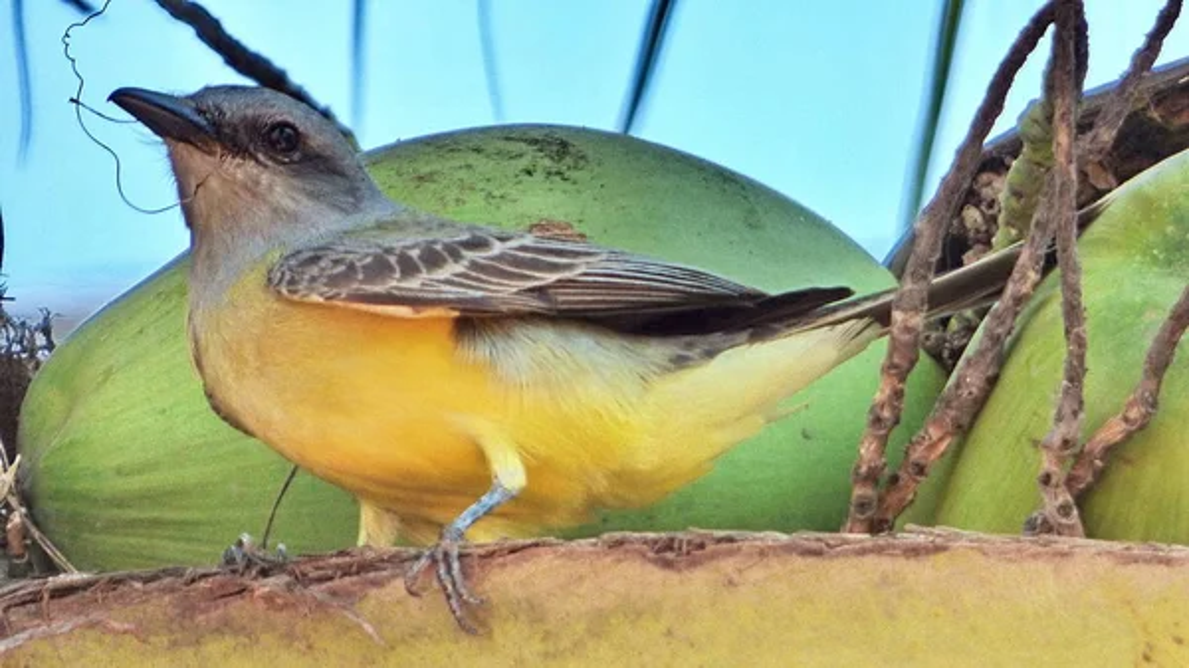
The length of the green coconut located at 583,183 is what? approximately 19.1 centimeters
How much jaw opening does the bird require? approximately 7.2 centimeters
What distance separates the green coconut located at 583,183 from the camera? approximately 60.6 centimeters
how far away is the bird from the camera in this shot approximately 53.4 centimeters
